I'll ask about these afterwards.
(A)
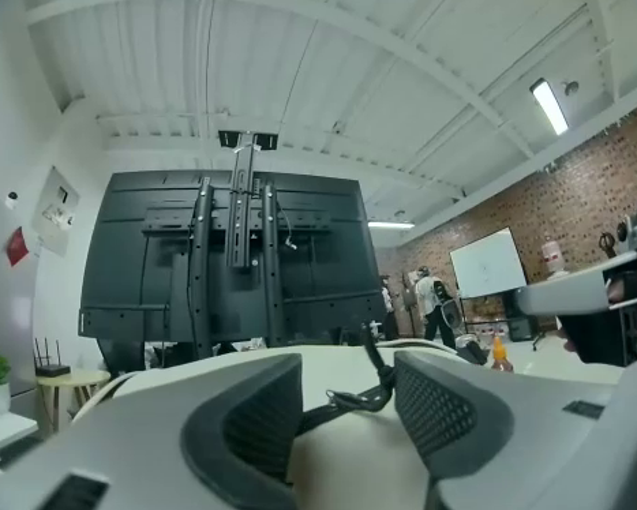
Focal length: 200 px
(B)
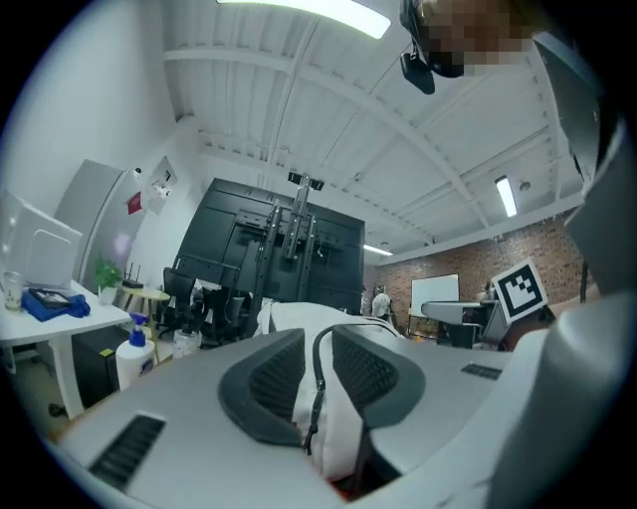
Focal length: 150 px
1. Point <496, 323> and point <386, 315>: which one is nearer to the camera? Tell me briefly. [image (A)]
Point <386, 315> is nearer the lens.
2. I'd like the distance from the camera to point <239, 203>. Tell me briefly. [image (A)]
That's 2.4 ft.
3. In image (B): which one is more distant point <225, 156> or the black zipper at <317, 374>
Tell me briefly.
Point <225, 156> is further away.
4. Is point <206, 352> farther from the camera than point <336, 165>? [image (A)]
no
